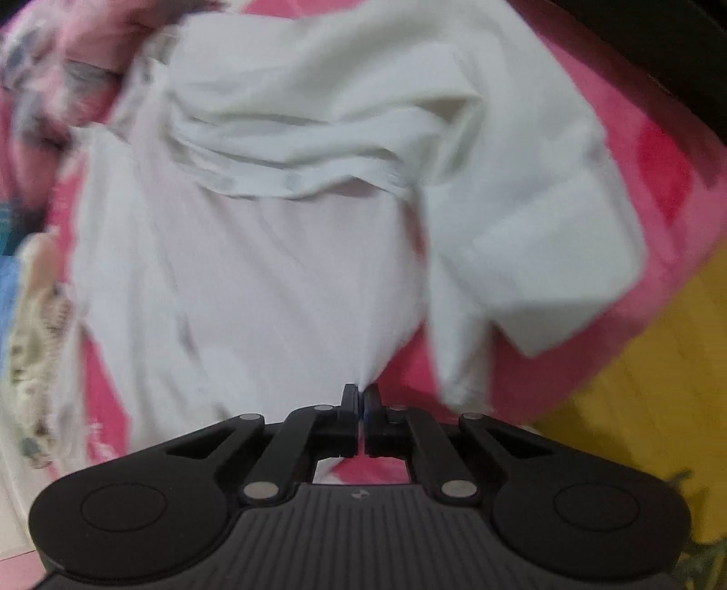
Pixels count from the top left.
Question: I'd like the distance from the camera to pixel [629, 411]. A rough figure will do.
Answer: 12 cm

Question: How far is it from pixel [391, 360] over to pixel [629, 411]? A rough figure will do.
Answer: 12 cm

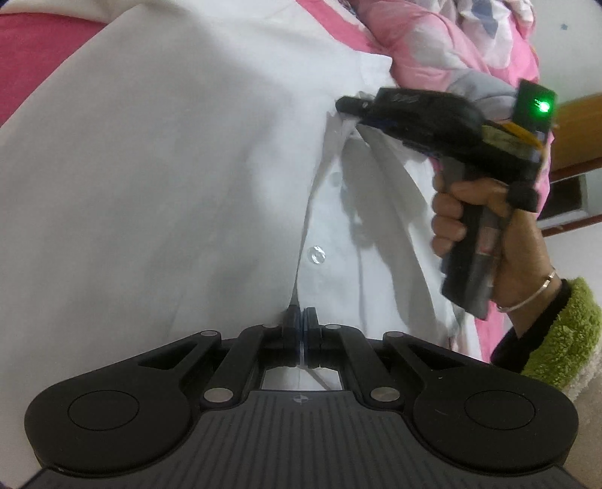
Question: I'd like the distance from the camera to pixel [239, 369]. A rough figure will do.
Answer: 7 cm

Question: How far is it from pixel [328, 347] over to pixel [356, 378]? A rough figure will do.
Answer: 3 cm

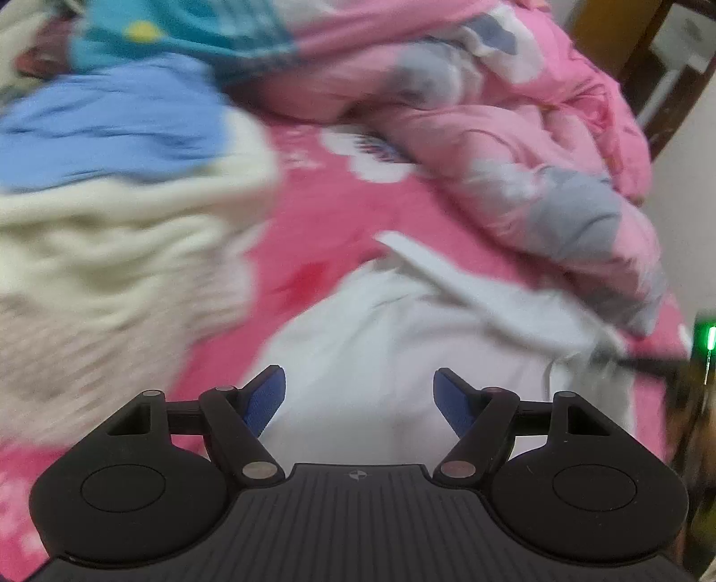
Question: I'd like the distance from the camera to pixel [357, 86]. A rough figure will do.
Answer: 42 cm

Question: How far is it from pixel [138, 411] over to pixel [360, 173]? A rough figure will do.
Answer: 44 cm

